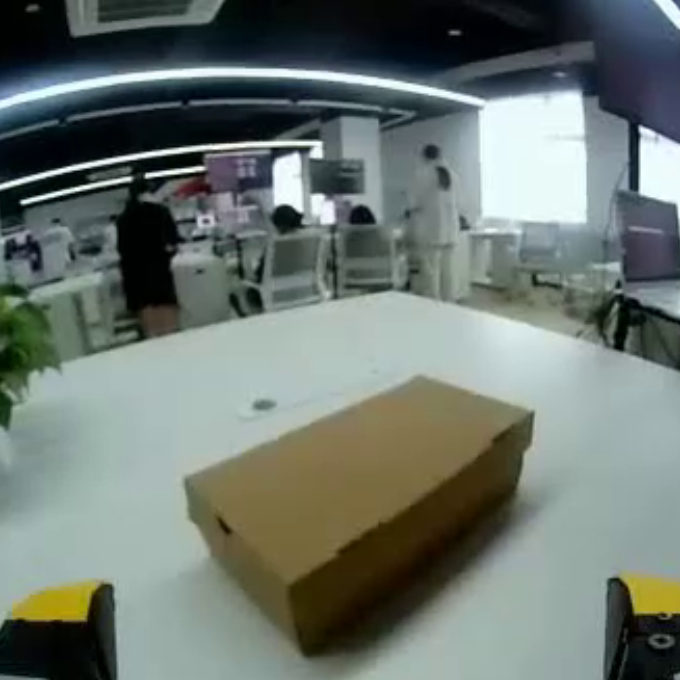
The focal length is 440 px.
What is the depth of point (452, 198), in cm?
365.4
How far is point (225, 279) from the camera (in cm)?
310.7
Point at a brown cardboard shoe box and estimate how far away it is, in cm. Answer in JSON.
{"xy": [333, 510], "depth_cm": 30.3}
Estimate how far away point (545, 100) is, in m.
4.23
